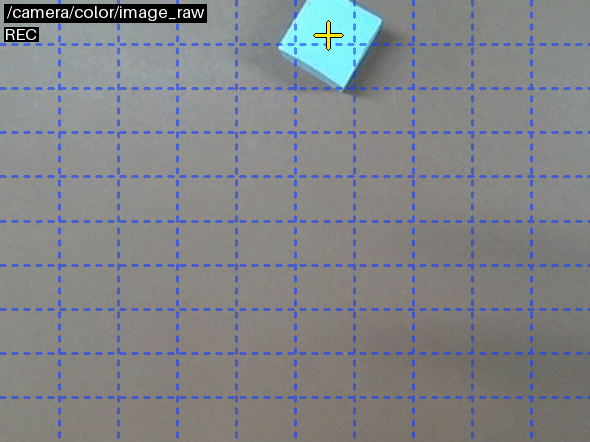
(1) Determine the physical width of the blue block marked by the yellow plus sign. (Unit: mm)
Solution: roughly 61 mm
